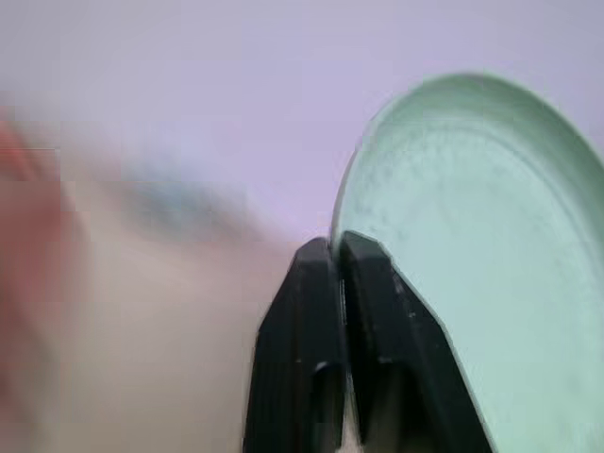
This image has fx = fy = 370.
### How far does the camera sit from point (515, 290)?
Maybe 0.155 metres.

### How far does the camera sit from point (534, 151)?
Maybe 0.175 metres.

### How far does the camera sit from point (524, 102)?
Maybe 0.167 metres.

